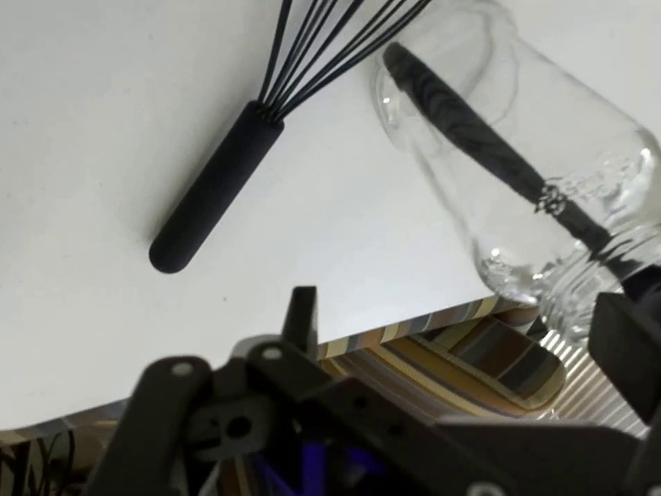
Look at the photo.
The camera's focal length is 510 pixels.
How far away from the viewer does the black spatula near <579, 224> sit?
A: 9.6 cm
B: 5.2 cm
C: 17.7 cm
C
How far away from the viewer does point <195, 125> sit?
A: 85.3 cm
B: 47.8 cm
C: 26.8 cm
C
Checking: how far is point <614, 328> from my camera right now?
A: 8.0 cm
B: 14.1 cm
C: 24.8 cm
B
